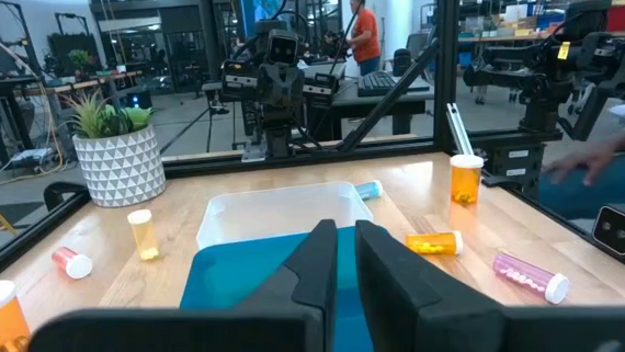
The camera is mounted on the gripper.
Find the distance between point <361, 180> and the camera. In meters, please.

0.661 meters

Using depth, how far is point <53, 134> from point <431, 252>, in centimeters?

470.1 centimeters

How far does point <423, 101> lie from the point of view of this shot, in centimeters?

109.5 centimeters

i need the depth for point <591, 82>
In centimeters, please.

69.3 centimeters

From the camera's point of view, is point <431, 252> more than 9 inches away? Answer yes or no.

yes

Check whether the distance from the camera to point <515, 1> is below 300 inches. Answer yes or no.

yes

